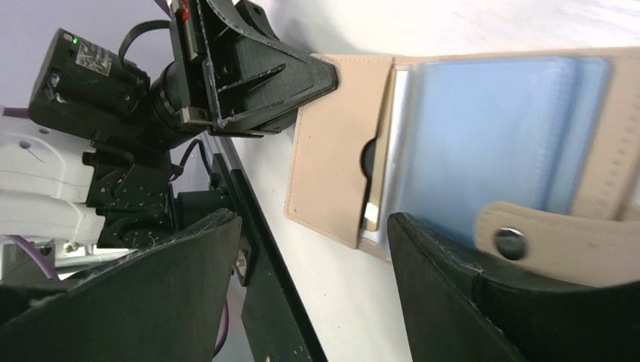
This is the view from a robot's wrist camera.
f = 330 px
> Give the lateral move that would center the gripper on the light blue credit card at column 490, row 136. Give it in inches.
right 2.6
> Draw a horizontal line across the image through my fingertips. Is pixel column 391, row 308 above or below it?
below
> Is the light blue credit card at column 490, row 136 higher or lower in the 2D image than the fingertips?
higher
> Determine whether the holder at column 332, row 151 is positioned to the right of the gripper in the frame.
yes
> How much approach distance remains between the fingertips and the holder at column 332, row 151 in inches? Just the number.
1.8
